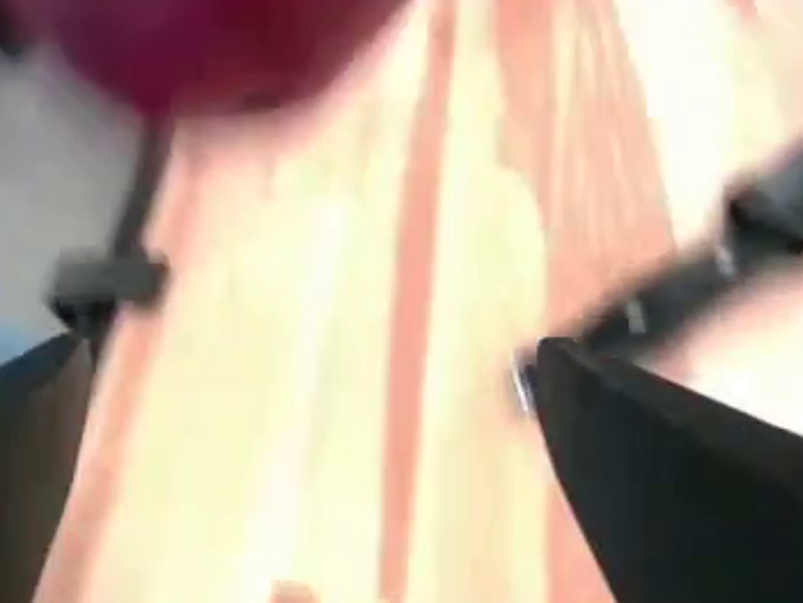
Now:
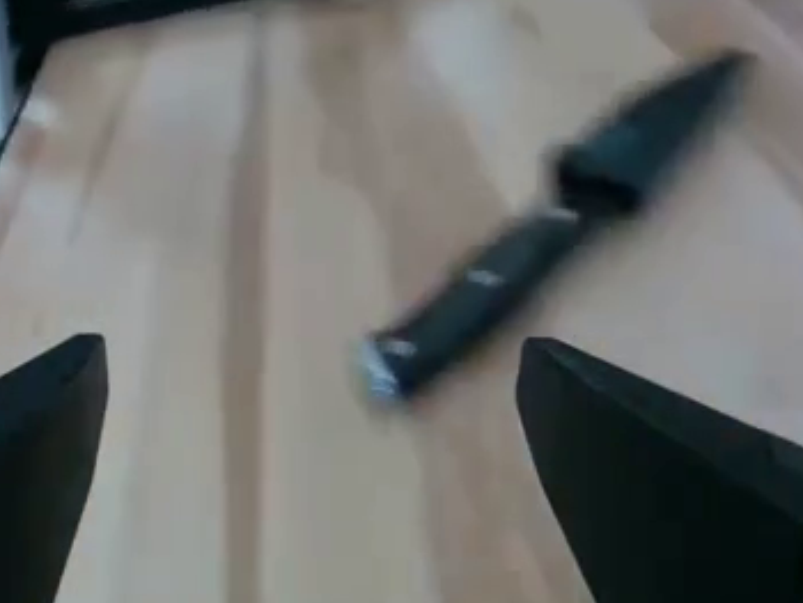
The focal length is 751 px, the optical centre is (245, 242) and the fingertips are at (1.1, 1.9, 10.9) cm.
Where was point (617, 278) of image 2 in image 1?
[770, 329]
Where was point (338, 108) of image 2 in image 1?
[521, 86]
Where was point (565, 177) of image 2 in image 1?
[735, 216]
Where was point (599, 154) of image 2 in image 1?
[775, 194]
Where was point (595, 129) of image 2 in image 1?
[781, 160]
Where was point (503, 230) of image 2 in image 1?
[666, 262]
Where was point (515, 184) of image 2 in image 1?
[692, 211]
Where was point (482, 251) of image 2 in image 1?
[642, 282]
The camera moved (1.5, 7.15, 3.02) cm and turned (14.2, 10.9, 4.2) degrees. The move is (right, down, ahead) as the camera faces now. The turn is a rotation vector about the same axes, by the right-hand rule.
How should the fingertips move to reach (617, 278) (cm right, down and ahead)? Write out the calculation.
Match in image 1: (770, 329)
Lens distortion: small
Corrected for the turn = (770, 329) rotated by (-14.2, -10.9, -4.2) degrees = (611, 474)
Parallax in y = 474 - 278 = 196 px
Pixels from centre = 474 - 242 = 232 px
Depth = (focal length * move down - pixels from centre * move ahead) / parallax = (751 * 7.15 - 232 * 3.02) / 196 = (5369.65 - 700.64) / 196 = 4669.01 / 196 = 23.8 cm
Right of the camera = (x - centre x) * depth / focal length = (617 - 245) * 23.8 / 751 = 11.8 cm
Down from the camera = (y - centre y) * depth / focal length = (278 - 242) * 23.8 / 751 = 1.1 cm
Offset = (right, down, depth) - fingertips = (11.8, 1.1, 23.8) - (1.1, 1.9, 10.9) = (10.7, -0.8, 12.9) cm
Is that point where the fingertips would close? no
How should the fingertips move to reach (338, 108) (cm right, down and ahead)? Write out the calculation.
Match in image 1: (521, 86)
Lens distortion: small
Corrected for the turn = (521, 86) rotated by (-14.2, -10.9, -4.2) degrees = (358, 264)
Parallax in y = 264 - 108 = 156 px
Pixels from centre = 264 - 242 = 22 px
Depth = (focal length * move down - pixels from centre * move ahead) / parallax = (751 * 7.15 - 22 * 3.02) / 156 = (5369.65 - 66.44) / 156 = 5303.21 / 156 = 34.0 cm
Right of the camera = (x - centre x) * depth / focal length = (338 - 245) * 34.0 / 751 = 4.2 cm
Down from the camera = (y - centre y) * depth / focal length = (108 - 242) * 34.0 / 751 = -6.1 cm
Offset = (right, down, depth) - fingertips = (4.2, -6.1, 34.0) - (1.1, 1.9, 10.9) = (3.1, -8.0, 23.1) cm
Is that point where the fingertips would close? no
